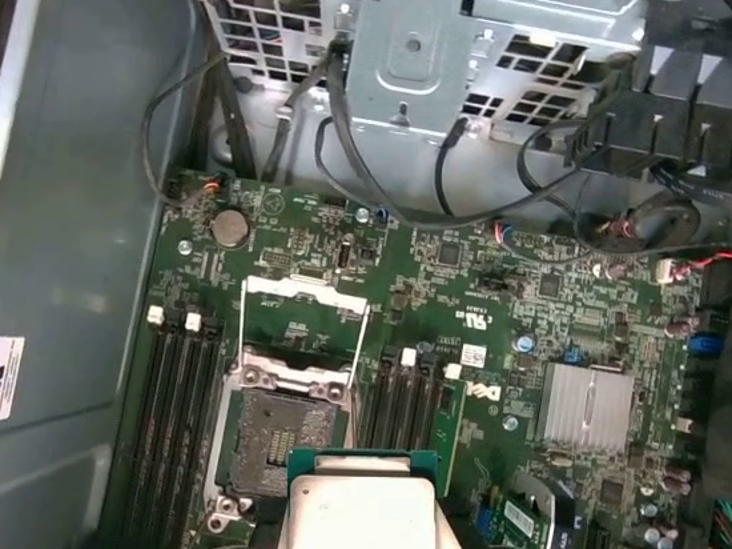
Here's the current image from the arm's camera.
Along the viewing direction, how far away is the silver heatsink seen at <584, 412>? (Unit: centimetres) 28.0
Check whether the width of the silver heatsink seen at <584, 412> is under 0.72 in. nope
